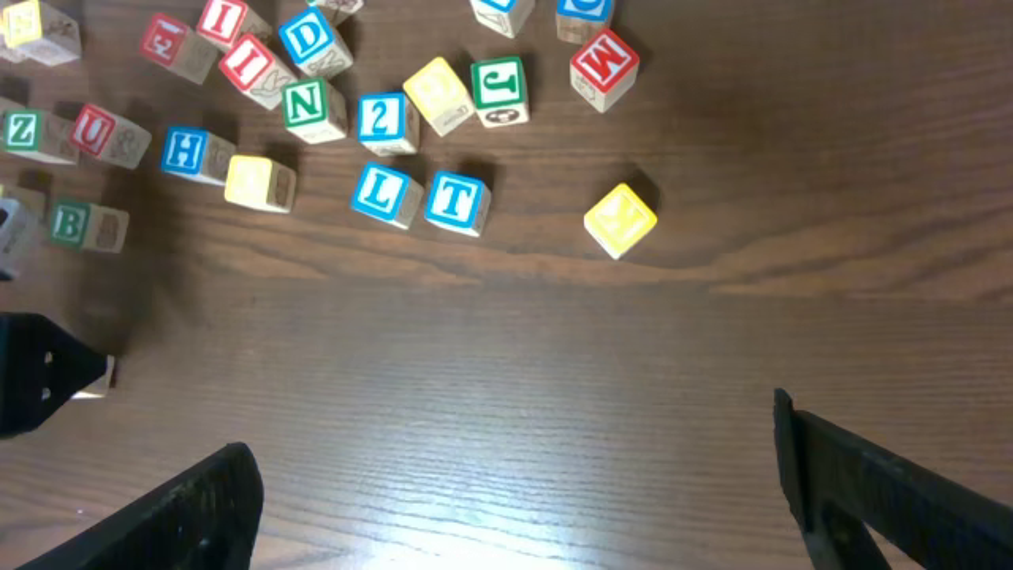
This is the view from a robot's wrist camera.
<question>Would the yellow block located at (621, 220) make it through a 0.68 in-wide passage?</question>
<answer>No</answer>
